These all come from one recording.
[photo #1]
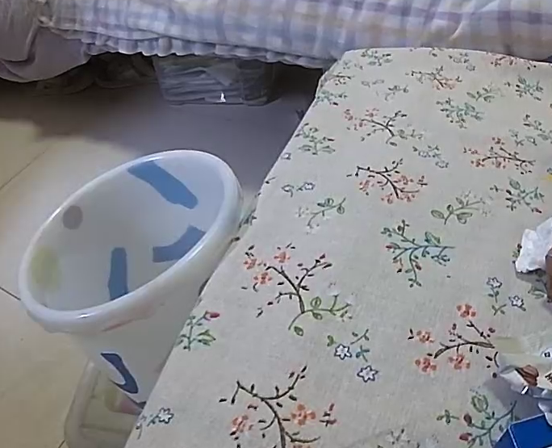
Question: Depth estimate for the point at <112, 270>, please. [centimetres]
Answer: 46.3

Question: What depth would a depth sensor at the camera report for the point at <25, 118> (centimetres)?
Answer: 125.0

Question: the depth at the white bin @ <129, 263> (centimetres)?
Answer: 47.6

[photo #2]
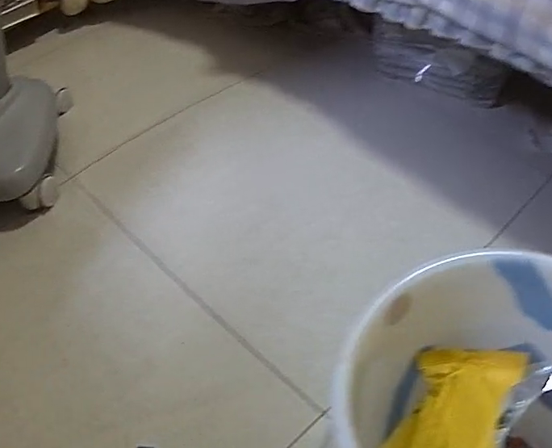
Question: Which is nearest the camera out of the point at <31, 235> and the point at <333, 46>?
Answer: point at <31, 235>

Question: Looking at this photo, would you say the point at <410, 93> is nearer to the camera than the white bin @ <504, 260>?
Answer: no

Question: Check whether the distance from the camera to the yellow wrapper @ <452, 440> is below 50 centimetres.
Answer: yes

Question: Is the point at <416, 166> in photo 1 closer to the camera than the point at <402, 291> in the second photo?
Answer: no

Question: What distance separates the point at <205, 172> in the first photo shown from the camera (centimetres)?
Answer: 40.5

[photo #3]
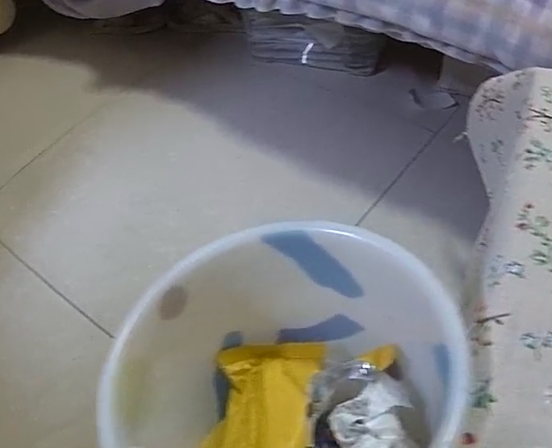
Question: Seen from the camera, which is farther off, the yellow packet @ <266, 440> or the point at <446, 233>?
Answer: point at <446, 233>

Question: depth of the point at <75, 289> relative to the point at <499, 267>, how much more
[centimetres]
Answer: 39.5

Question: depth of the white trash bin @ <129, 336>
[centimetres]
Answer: 25.8

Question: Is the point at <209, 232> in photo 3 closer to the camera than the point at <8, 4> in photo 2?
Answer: yes

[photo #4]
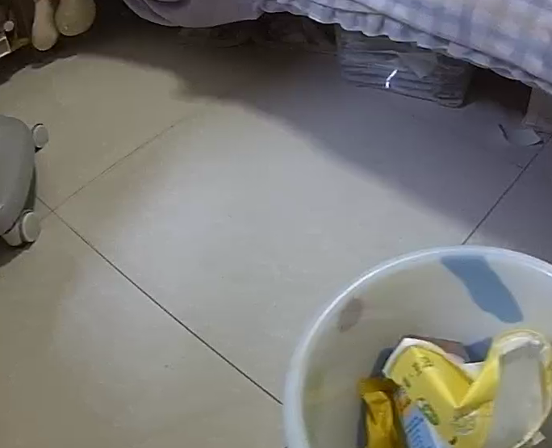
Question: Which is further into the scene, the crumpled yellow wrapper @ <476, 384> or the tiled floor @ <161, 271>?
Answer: tiled floor

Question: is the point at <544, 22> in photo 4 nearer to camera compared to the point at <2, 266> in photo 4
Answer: yes

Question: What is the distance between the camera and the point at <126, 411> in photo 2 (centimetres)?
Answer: 52.4

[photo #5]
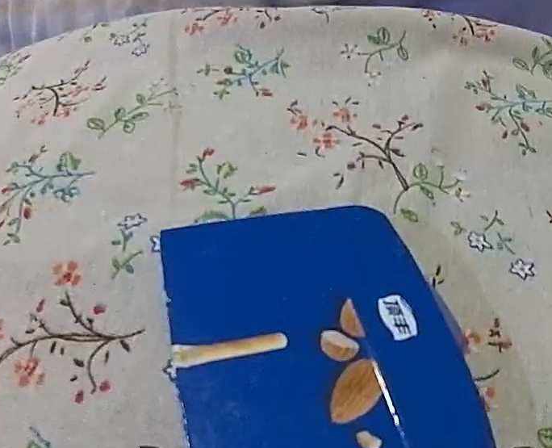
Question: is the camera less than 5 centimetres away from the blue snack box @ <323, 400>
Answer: no

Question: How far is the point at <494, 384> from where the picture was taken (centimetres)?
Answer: 12.7

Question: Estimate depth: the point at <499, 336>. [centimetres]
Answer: 13.8

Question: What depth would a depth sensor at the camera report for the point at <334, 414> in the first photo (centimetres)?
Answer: 22.1

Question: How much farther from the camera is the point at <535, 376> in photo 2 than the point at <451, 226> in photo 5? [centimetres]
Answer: 11.3

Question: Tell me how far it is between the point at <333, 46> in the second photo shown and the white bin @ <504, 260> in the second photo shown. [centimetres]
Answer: 92.0

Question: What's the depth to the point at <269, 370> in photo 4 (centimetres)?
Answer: 56.9

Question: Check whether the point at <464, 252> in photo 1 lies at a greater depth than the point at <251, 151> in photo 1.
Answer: no

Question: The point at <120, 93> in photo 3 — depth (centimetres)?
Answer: 96.8

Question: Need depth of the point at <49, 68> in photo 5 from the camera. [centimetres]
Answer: 26.2

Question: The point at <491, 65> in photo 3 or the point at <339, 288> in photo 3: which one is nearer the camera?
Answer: point at <339, 288> in photo 3

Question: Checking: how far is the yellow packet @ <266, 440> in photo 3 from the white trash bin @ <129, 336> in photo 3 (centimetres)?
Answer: 10.5

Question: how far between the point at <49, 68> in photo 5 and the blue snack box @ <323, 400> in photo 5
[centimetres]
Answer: 25.2

